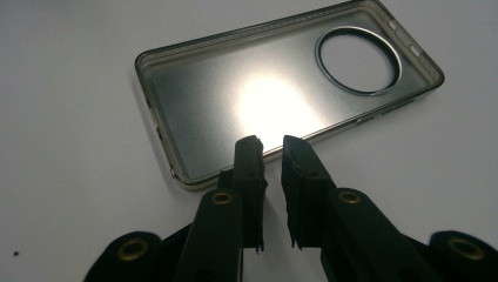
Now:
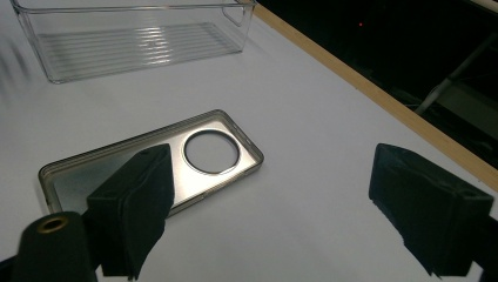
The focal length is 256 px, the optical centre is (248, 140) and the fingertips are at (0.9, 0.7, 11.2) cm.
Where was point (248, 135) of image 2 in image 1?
[416, 39]
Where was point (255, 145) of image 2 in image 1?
[428, 56]
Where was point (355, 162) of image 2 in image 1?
out of view
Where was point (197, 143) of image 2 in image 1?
[335, 48]
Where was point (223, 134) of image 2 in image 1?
[371, 37]
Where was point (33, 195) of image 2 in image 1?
[129, 91]
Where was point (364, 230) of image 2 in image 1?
out of view
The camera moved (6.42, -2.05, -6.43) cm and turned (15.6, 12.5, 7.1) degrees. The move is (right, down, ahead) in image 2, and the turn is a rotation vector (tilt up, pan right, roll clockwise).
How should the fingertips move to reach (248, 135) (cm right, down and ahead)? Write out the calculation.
Same point in image 1: (416, 39)
Lens distortion: small
Without the rotation = (416, 39) rotated by (-15.6, -12.5, -7.1) degrees = (330, 106)
Disparity in x = 330 - 248 = 82 px
Pixels from centre = 330 - 248 = 82 px
Depth = (focal length * move right - pixels from centre * move ahead) / disparity = (256 * 6.42 - 82 * (-6.43)) / 82 = (1643.52 - (-527.26)) / 82 = 2170.78 / 82 = 26.5 cm
Right of the camera = (x - centre x) * depth / focal length = (248 - 248) * 26.5 / 256 = 0.0 cm
Down from the camera = (y - centre y) * depth / focal length = (135 - 140) * 26.5 / 256 = -0.5 cm
From the fingertips = (right, down, depth) - fingertips = (0.0, -0.5, 26.5) - (0.9, 0.7, 11.2) = (-0.9, -1.2, 15.3) cm
If I closed now, would that point be between the fingertips? no
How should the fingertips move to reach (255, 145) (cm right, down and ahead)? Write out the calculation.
Same point in image 1: (428, 56)
Lens distortion: small
Without the rotation = (428, 56) rotated by (-15.6, -12.5, -7.1) degrees = (342, 119)
Disparity in x = 342 - 255 = 87 px
Pixels from centre = 342 - 248 = 94 px
Depth = (focal length * move right - pixels from centre * move ahead) / disparity = (256 * 6.42 - 94 * (-6.43)) / 87 = (1643.52 - (-604.42)) / 87 = 2247.94 / 87 = 25.8 cm
Right of the camera = (x - centre x) * depth / focal length = (255 - 248) * 25.8 / 256 = 0.7 cm
Down from the camera = (y - centre y) * depth / focal length = (145 - 140) * 25.8 / 256 = 0.5 cm
From the fingertips = (right, down, depth) - fingertips = (0.7, 0.5, 25.8) - (0.9, 0.7, 11.2) = (-0.2, -0.2, 14.6) cm
If I closed now, would that point be between the fingertips? no
